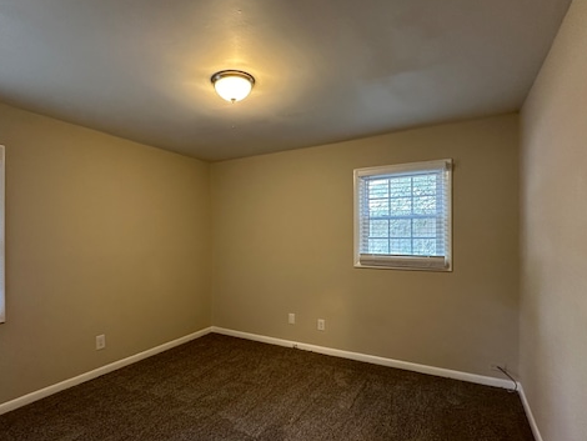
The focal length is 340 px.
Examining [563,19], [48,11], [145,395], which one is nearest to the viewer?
[48,11]

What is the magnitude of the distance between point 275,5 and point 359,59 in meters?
0.69

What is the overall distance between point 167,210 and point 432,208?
2920 millimetres

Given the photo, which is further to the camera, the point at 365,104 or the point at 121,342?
the point at 121,342

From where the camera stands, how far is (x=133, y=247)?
11.7 ft

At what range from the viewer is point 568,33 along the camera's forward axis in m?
1.78

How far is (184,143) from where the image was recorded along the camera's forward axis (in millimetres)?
3758

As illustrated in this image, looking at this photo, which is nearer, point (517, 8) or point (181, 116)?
point (517, 8)

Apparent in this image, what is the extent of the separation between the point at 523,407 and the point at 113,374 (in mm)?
3575

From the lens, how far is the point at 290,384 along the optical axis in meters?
3.10

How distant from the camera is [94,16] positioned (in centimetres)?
159

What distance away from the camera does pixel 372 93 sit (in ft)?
8.59

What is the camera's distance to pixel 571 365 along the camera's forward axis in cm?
171

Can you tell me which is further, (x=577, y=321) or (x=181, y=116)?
(x=181, y=116)

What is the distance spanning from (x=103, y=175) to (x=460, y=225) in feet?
11.4

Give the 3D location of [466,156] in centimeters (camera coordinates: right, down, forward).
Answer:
(156, -57, 335)

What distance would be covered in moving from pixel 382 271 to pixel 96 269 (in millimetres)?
2888

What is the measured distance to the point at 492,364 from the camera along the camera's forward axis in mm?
3192

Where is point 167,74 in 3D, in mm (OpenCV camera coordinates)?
(-817, -934, 2180)

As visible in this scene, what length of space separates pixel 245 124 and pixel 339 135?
1026 millimetres

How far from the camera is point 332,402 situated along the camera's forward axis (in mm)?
2773

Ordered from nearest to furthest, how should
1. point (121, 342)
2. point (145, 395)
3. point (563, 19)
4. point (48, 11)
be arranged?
point (48, 11) < point (563, 19) < point (145, 395) < point (121, 342)

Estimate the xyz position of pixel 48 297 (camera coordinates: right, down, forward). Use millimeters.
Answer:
(-2133, 673, 2749)
